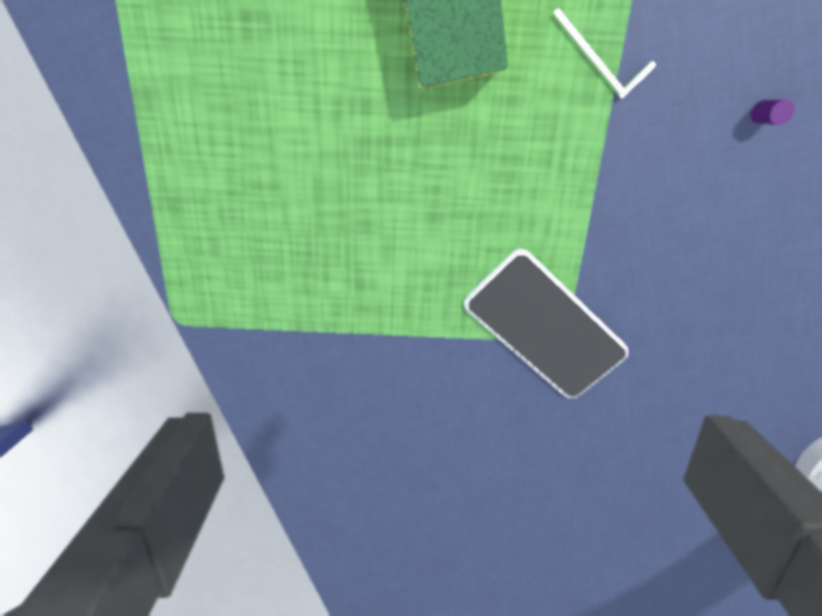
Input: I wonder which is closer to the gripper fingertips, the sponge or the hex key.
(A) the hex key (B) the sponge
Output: (B) the sponge
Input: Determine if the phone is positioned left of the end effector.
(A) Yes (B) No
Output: (B) No
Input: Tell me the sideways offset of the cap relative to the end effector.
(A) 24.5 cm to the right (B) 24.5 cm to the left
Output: (A) 24.5 cm to the right
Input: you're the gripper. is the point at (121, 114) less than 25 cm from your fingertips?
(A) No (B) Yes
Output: (A) No
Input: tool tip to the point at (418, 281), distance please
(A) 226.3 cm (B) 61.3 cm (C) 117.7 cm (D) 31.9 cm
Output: (D) 31.9 cm
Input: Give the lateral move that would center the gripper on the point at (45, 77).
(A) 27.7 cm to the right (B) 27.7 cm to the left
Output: (B) 27.7 cm to the left
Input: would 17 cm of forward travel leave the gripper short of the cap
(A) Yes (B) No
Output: (A) Yes
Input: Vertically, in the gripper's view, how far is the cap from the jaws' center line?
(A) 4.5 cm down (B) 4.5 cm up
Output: (B) 4.5 cm up
